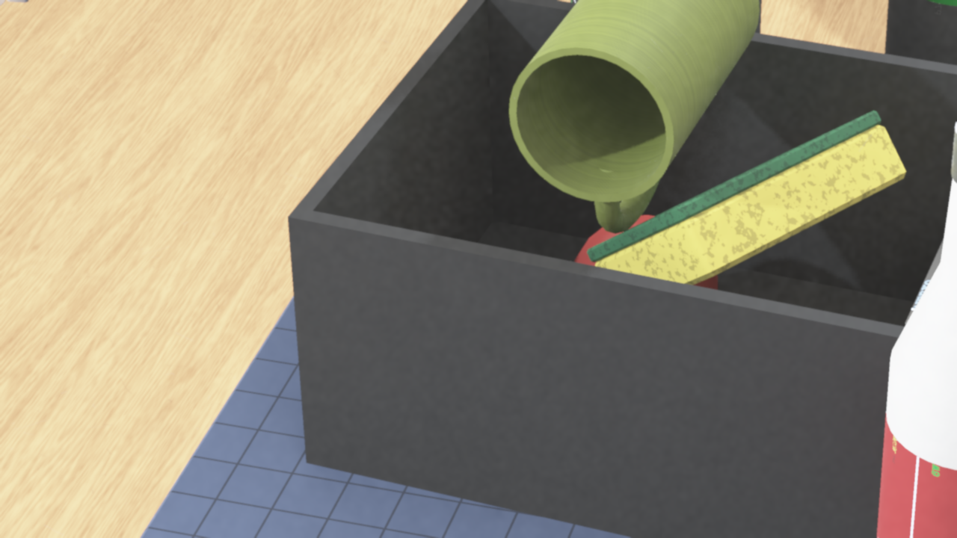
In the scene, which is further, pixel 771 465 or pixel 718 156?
pixel 718 156

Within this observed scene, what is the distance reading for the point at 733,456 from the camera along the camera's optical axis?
3.338 ft

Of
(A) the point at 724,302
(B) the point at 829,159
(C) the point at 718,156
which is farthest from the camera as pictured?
(C) the point at 718,156

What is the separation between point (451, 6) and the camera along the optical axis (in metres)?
3.222

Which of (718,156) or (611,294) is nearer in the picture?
(611,294)

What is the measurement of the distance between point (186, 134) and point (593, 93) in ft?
6.350

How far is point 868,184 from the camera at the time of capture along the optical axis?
3.539ft

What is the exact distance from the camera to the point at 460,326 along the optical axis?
1034mm

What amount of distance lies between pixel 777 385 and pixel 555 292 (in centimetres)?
9.0

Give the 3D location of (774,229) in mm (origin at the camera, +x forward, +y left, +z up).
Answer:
(1051, -116, 15)

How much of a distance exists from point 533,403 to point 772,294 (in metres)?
0.191

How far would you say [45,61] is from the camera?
3133 mm

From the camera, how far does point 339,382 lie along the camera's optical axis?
1073mm

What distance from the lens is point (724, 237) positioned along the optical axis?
1038 millimetres

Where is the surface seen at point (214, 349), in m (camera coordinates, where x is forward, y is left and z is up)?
(2.642, 0.259, -0.079)

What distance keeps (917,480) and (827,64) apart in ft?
0.891

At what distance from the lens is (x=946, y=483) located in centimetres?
90.9
